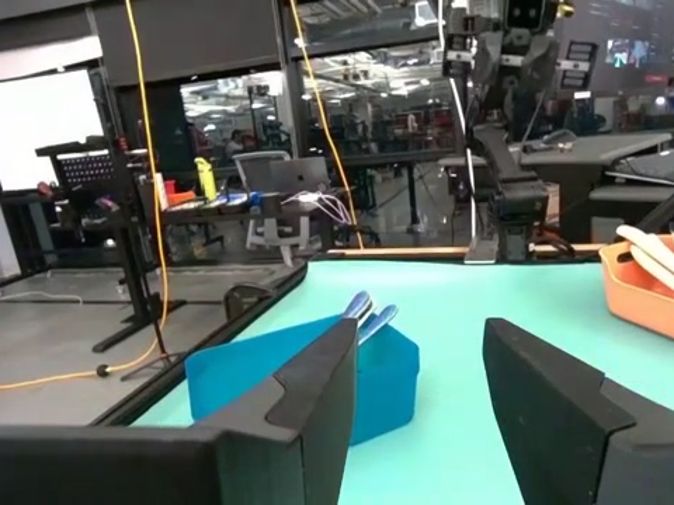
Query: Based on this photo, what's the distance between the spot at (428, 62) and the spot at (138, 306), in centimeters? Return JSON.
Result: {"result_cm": 268.6}
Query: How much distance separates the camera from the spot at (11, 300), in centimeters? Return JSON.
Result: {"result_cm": 407.7}
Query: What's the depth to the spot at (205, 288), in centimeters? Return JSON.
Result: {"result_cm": 364.8}
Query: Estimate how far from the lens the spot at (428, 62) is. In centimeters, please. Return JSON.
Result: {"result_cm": 341.1}
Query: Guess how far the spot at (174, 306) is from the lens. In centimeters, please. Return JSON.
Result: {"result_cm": 334.1}
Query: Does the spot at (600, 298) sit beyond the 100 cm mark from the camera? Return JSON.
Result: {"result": false}
